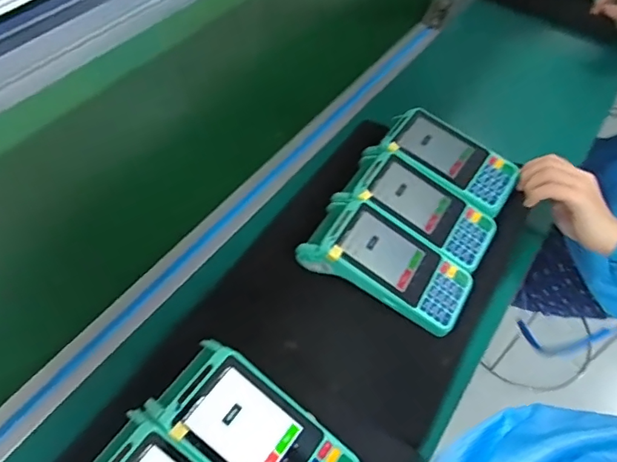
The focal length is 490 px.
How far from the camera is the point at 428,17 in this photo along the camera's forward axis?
81.2 cm

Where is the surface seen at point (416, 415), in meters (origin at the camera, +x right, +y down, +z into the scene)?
(0.099, 0.168, 0.435)

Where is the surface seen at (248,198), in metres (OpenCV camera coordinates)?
(-0.072, -0.040, 0.595)

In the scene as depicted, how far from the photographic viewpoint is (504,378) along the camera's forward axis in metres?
1.158

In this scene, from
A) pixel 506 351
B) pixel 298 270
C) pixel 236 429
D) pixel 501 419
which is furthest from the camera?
pixel 506 351

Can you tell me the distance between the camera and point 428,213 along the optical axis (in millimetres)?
512

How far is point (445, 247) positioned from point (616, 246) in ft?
0.564

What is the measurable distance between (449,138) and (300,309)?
25.9cm

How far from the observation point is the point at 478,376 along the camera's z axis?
119.7 cm

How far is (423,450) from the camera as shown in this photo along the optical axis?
41.5 centimetres

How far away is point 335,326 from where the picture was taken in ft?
1.541

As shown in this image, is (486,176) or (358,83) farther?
(358,83)

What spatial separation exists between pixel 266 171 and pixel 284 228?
0.455 feet

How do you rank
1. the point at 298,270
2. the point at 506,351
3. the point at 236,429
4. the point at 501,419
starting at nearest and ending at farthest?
the point at 501,419, the point at 236,429, the point at 298,270, the point at 506,351

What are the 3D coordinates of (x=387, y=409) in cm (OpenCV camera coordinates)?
(7.3, 16.3, 43.8)

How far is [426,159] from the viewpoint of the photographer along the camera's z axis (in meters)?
0.534

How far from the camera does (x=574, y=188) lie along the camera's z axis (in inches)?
18.50

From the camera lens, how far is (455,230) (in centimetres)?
50.4

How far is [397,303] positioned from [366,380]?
0.255ft

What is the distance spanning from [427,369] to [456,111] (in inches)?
23.97

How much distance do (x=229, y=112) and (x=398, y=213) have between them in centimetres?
64.9

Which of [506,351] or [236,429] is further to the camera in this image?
[506,351]

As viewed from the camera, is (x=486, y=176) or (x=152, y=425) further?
(x=486, y=176)
